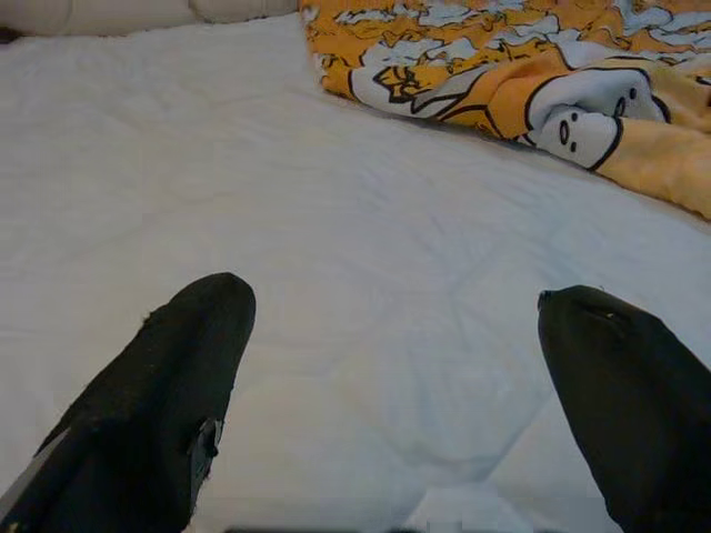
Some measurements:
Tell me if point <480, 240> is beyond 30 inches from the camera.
no
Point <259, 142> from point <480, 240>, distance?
About 12.6 inches, straight-line.
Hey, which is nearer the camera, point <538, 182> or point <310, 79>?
Point <538, 182> is nearer the lens.
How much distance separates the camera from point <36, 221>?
Approximately 18.1 inches.
